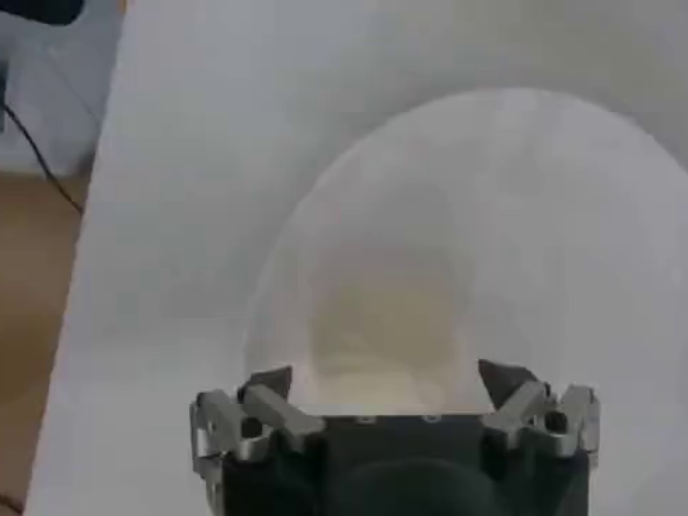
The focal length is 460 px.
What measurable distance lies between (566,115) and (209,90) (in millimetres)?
209

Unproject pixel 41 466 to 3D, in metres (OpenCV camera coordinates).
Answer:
(-0.157, 0.108, 0.240)

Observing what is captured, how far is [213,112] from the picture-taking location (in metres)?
0.248

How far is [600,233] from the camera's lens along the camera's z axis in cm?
27.9

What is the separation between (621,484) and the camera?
0.292 m

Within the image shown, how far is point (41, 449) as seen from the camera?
9.45 inches

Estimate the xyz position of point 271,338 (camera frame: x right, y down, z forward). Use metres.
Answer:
(-0.039, 0.044, 0.251)

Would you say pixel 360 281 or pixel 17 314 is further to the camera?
pixel 17 314

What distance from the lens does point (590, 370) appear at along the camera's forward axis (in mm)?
285

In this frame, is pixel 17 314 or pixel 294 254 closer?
pixel 294 254

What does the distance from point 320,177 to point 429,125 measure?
69mm

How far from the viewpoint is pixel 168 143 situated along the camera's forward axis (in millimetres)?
245

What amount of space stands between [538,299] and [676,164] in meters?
0.132

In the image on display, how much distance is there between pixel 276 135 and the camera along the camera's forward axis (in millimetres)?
253

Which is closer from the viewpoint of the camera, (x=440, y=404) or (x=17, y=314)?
(x=440, y=404)

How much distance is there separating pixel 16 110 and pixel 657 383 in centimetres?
85.9

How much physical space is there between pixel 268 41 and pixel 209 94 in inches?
1.71

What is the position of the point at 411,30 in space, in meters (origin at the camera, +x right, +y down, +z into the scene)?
(0.039, -0.131, 0.263)

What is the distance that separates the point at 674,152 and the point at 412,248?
197 millimetres

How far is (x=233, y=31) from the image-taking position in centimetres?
24.9

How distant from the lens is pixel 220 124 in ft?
0.816
